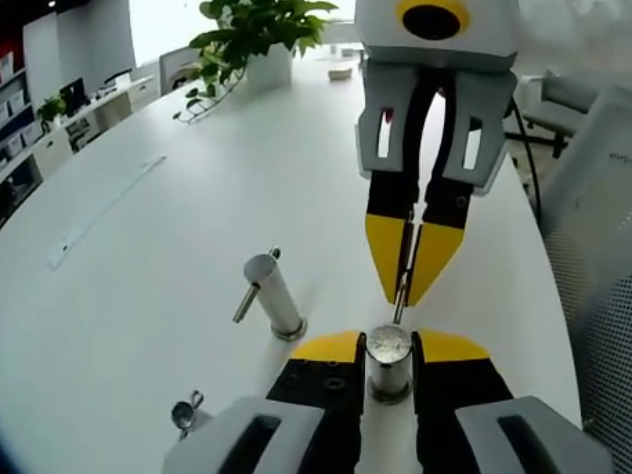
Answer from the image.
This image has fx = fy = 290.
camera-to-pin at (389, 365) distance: 11 cm
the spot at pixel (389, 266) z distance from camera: 14 cm
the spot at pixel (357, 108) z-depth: 52 cm
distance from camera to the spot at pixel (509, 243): 22 cm
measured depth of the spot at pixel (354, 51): 112 cm
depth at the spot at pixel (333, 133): 44 cm
